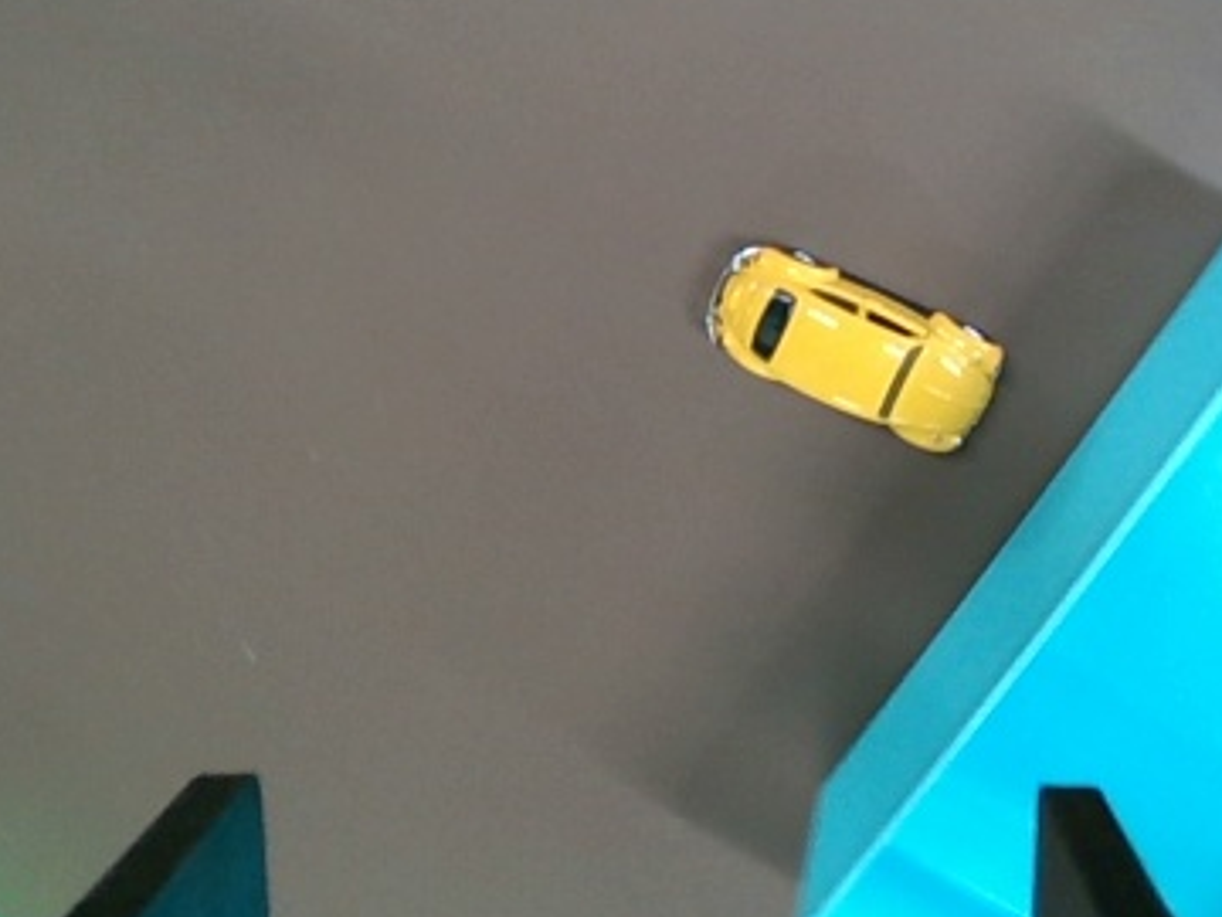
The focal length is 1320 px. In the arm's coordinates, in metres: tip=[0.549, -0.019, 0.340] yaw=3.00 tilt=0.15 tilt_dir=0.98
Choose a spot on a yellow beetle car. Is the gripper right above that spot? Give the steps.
Yellow beetle car: at (802, 327)
Going straight down, the gripper lands at: (764, 282)
Error right in the picture ~ 0.014 m
Error up in the picture ~ -0.014 m
Picture right, in the arm's axes = (cos(yaw), sin(yaw)) = (cos(3.00), sin(3.00)) = (-0.990, 0.141)
Picture up, in the arm's axes = (-sin(yaw), cos(yaw)) = (-0.141, -0.990)
Move = error right * picture right + error up * picture up = 0.014 * (-0.990, 0.141) + (-0.014) * (-0.141, -0.990) = (-0.012, 0.016) m
Target = tip + move = (0.549, -0.019) + (-0.012, 0.016) = (0.537, -0.003) m
Length of the move = sqrt((-0.012)**2 + 0.016**2) = 0.02000 m
Lined up (within 0.02 m)? 0.02000 >= 0.02, so no
